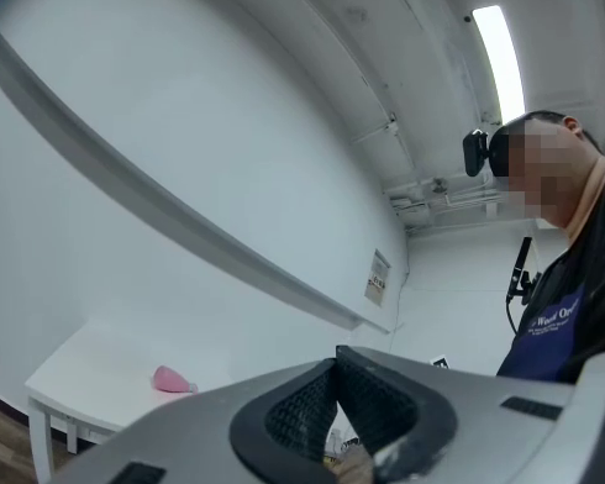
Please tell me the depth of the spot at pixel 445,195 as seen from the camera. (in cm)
about 173.3 cm
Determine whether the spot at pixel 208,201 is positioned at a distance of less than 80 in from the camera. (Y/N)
Y
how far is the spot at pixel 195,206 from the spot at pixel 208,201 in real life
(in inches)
about 2.4 in
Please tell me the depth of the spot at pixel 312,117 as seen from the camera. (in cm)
about 134.5 cm
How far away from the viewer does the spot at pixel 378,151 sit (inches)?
about 67.8 in
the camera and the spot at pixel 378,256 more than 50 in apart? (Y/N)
Y
